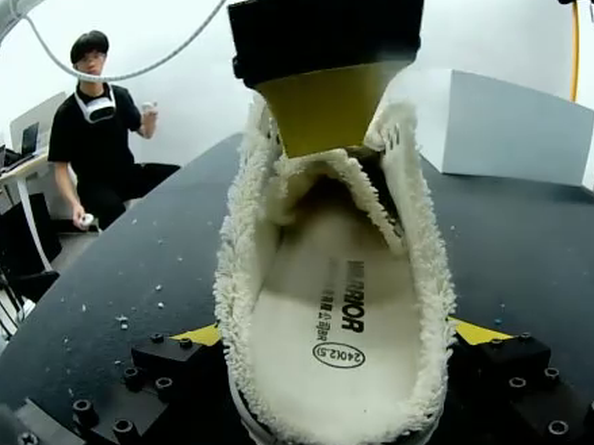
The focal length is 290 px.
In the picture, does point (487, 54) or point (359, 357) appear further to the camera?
point (487, 54)

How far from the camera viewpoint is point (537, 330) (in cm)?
10.3

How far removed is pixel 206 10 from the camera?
112.6 cm

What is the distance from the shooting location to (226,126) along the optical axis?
1435mm

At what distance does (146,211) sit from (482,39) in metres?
1.637

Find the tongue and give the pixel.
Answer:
(318, 177)

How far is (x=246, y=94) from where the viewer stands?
1341 mm

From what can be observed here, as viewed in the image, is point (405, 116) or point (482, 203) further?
point (482, 203)

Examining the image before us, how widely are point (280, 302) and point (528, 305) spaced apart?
14.1 centimetres

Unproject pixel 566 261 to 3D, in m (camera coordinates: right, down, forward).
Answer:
(0.208, 0.032, 0.148)

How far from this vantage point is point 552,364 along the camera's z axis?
0.270 feet

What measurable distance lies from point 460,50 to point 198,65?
1369 millimetres

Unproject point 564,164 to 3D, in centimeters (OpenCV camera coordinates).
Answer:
(41.2, -9.5, 29.3)

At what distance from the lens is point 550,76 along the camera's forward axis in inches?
39.83

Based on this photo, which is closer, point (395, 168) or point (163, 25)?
point (395, 168)

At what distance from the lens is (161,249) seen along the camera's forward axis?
0.672ft

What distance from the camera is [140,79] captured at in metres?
1.334

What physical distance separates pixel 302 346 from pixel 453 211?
21.2 cm
